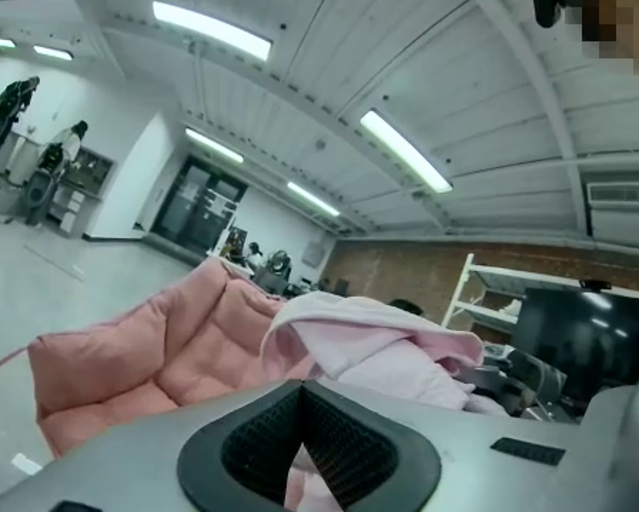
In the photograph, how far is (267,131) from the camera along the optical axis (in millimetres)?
3391

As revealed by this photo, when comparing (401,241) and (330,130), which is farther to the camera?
(401,241)

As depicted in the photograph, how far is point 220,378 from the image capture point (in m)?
0.597

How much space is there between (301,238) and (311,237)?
0.246 m

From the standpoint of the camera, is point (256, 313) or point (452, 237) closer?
point (256, 313)

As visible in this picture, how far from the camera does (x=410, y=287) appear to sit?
11.781 ft

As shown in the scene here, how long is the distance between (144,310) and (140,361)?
0.157m

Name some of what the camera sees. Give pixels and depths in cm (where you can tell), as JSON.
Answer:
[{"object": "cloth", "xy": [377, 354]}, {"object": "seat", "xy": [149, 354], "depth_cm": 46.7}]

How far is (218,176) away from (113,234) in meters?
2.596

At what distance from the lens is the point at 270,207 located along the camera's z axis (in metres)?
4.824

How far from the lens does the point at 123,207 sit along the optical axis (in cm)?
295.6

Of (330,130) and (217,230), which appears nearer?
(330,130)

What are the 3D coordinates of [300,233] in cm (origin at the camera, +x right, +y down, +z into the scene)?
(-44.6, -54.1, 505.5)

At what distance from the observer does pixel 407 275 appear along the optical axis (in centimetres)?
376.7

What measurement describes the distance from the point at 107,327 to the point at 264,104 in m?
3.330

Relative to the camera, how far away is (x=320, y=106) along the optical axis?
240.7 centimetres

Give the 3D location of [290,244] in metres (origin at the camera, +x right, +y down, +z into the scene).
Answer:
(-0.676, -0.272, 4.999)

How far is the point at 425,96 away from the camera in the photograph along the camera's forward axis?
1721 millimetres
